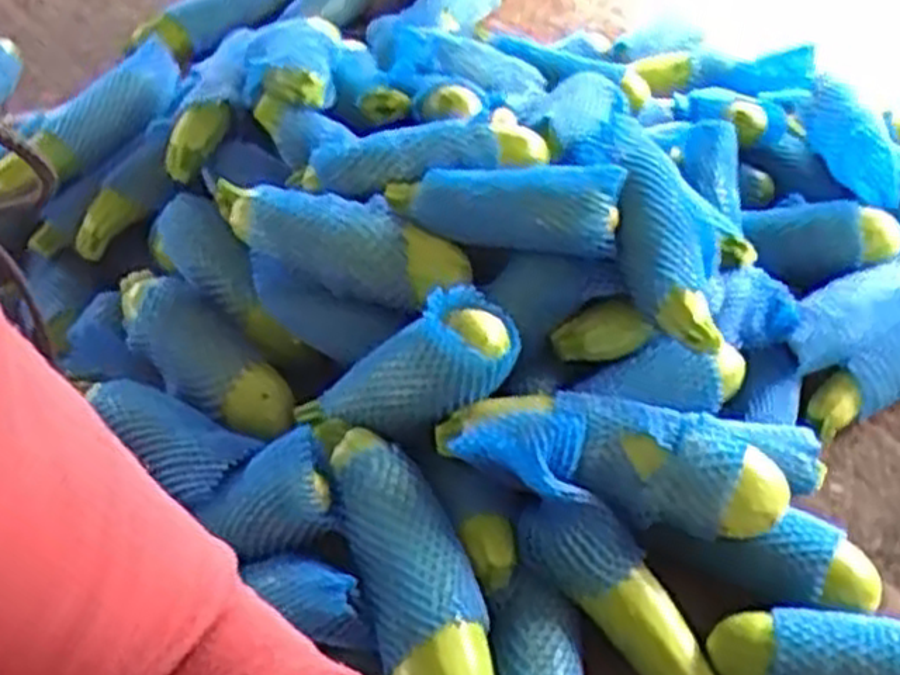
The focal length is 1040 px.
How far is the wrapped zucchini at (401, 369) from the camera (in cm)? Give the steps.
Edge pixels: (310, 422), (470, 286)
Physical size ≈ 16.7 cm
Size in pixels = √((470 - 310)² + (422 - 286)²) = 210 px
Depth = focal length · physical size / size in pixels = 1040 · 16.7 / 210 = 82.7 cm
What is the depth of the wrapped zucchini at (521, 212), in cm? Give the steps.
Edge pixels: (386, 198), (619, 198)
Physical size ≈ 19.8 cm
Size in pixels = 619 - 386 = 233 px
Depth = focal length · physical size / size in pixels = 1040 · 19.8 / 233 = 88.4 cm
